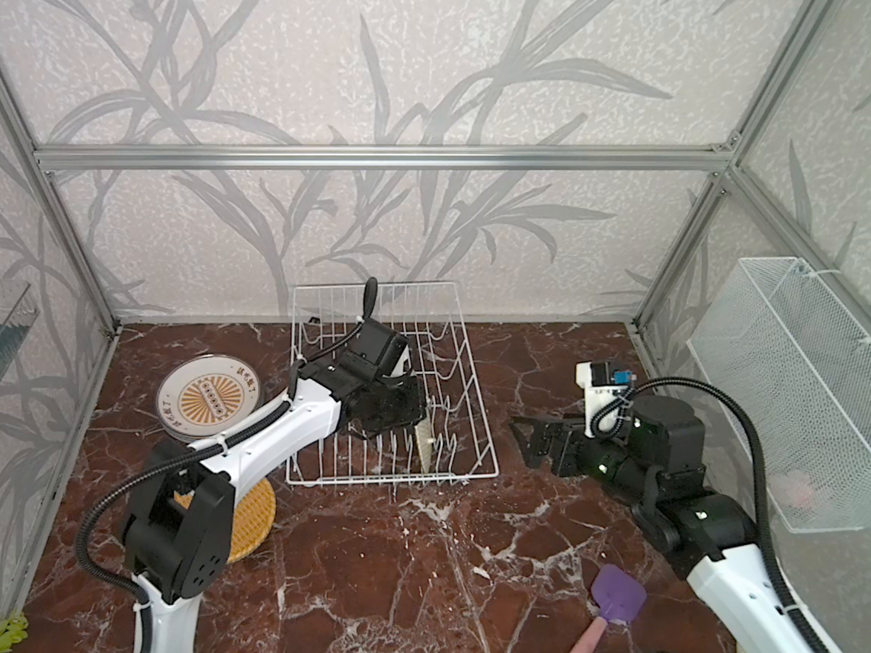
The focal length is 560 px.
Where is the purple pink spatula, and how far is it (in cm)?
(620, 596), 85.6 cm
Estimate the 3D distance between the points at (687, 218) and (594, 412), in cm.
64.5
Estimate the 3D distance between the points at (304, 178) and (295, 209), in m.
0.068
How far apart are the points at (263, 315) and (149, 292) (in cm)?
24.8
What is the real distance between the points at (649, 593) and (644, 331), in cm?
63.1
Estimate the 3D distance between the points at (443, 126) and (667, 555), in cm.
73.2
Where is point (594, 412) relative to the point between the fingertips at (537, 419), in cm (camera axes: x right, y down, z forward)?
3.1, -1.8, -11.0
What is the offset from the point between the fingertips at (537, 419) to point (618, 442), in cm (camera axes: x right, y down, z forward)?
5.6, 1.6, -11.8
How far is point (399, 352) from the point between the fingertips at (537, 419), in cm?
21.7
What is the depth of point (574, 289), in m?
1.232
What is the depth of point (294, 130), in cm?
95.1
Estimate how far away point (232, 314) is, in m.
1.270
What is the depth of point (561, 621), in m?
0.841
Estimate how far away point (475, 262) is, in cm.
117.4
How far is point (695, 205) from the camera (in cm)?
105.3
